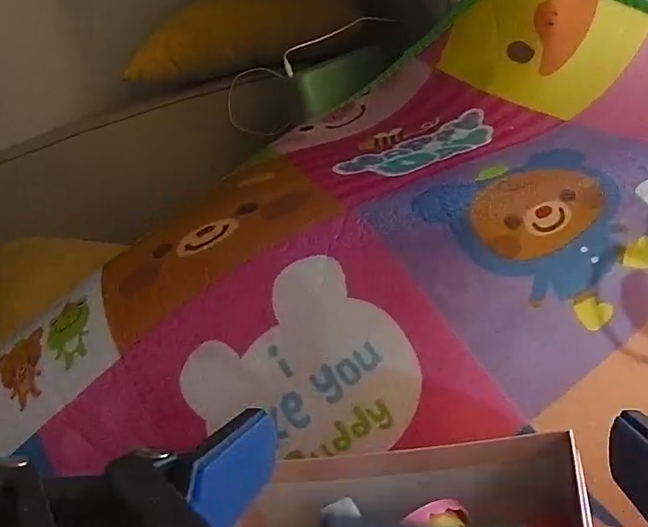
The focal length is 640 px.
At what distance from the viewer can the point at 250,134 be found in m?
1.01

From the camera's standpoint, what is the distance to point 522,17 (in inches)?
21.88

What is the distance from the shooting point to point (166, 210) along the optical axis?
108.7 cm

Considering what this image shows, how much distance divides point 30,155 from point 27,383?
2.551ft

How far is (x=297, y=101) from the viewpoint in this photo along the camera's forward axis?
0.80m

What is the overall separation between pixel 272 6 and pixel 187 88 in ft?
0.69

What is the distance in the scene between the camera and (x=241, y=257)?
0.45 meters

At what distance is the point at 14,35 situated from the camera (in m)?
1.21

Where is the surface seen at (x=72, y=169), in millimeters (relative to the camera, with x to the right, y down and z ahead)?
(-462, -167, 1098)

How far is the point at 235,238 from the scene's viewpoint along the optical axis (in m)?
0.47

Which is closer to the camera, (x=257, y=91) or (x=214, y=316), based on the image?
(x=214, y=316)

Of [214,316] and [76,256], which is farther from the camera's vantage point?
[76,256]

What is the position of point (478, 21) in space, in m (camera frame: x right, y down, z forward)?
(0.145, -0.240, 0.588)

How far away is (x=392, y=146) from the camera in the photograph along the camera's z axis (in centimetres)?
56.5

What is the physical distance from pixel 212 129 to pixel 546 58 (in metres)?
0.62

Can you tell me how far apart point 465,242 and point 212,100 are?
72.6 cm

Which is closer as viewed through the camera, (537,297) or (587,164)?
(537,297)

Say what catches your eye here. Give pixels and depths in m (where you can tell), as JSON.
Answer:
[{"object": "box", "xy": [569, 487]}, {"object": "bright cartoon play mat", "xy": [603, 247], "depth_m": 0.350}]
